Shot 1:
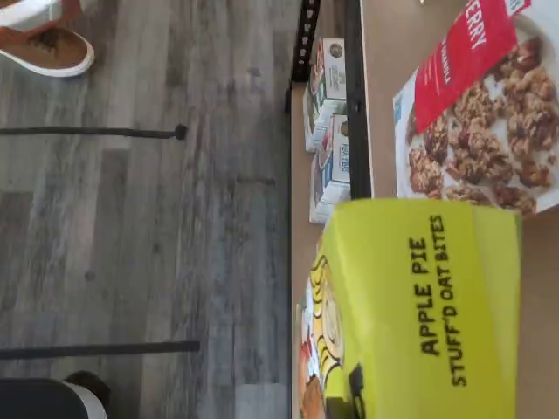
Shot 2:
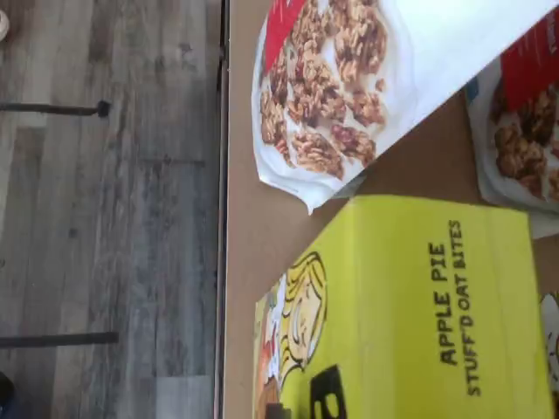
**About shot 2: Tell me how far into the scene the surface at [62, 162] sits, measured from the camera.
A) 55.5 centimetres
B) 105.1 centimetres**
B) 105.1 centimetres

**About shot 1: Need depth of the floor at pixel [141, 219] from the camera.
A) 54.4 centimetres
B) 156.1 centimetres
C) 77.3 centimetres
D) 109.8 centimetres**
D) 109.8 centimetres

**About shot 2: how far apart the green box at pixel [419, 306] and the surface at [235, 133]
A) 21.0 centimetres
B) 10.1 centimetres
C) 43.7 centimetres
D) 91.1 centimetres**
A) 21.0 centimetres

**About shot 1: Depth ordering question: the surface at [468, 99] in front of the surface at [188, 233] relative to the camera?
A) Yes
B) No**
A) Yes

